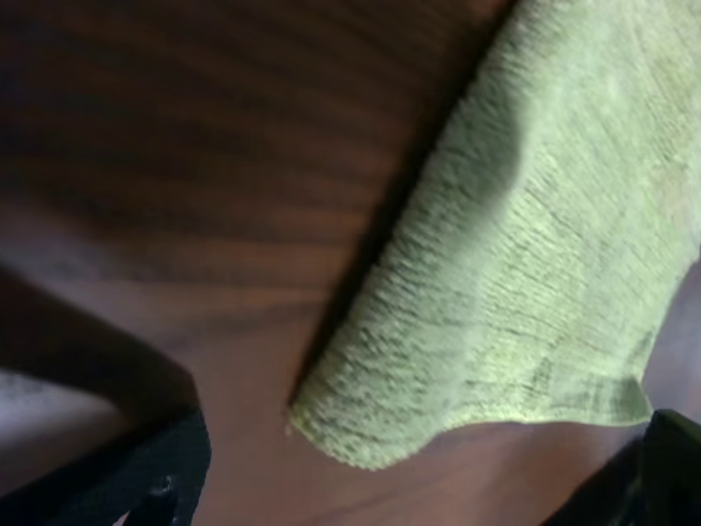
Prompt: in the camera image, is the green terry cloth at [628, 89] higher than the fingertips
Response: yes

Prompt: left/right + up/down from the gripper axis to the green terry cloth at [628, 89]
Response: 7.7 centimetres to the right / 5.3 centimetres up

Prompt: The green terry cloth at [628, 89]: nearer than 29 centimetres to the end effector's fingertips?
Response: yes

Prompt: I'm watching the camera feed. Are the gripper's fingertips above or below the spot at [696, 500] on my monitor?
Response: above

